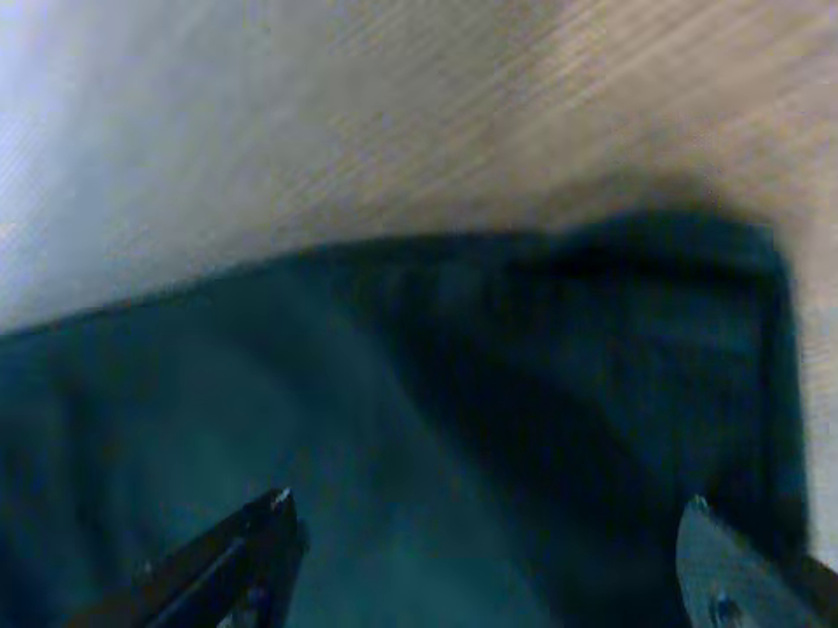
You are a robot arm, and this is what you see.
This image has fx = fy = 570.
[request] How far is the navy garment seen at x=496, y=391 from me, looking through this camera? (Unit: centimeters) Roughly is fine. Answer in JSON.
[reply] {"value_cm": 12}
